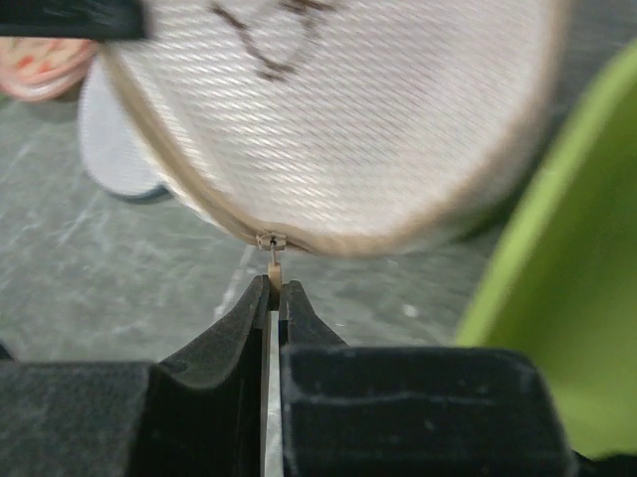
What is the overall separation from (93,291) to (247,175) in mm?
278

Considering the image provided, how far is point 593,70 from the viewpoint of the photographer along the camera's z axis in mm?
231

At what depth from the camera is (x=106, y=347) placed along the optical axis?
1.129ft

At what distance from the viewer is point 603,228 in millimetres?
208

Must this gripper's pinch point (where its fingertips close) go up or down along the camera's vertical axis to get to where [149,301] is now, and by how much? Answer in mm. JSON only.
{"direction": "down", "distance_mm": 31}

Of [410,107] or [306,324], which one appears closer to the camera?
[306,324]

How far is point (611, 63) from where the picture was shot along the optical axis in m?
0.228

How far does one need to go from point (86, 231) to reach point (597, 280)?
0.381 metres

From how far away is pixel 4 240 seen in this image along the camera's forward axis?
430 millimetres

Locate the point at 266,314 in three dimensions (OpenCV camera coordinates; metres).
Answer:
(-0.013, 0.019, 0.109)

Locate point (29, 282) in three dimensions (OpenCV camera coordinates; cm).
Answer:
(-27.9, 4.3, 40.0)

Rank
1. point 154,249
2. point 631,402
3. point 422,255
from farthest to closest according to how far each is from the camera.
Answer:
point 154,249 > point 422,255 > point 631,402

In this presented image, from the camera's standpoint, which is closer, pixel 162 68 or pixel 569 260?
pixel 162 68

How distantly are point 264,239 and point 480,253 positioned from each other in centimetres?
14.3

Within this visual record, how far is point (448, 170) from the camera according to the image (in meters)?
0.144

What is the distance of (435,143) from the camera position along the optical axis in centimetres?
14.5

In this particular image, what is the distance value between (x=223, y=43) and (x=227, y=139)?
1.34 inches

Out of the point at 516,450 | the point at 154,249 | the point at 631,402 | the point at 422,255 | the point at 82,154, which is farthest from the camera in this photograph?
the point at 82,154

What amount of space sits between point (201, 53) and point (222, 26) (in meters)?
0.012

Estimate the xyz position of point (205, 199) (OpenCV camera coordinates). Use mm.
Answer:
(-40, -14, 150)

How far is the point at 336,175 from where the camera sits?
5.83 inches

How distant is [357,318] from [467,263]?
70 mm

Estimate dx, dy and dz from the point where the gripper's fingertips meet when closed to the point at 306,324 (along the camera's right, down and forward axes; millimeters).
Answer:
(11, 2, -49)

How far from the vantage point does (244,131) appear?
0.495ft

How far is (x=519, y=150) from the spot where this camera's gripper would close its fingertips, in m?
0.094

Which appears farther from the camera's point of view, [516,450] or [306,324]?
[306,324]

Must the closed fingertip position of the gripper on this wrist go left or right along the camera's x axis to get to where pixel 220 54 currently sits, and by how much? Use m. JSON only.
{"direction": "left", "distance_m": 0.021}
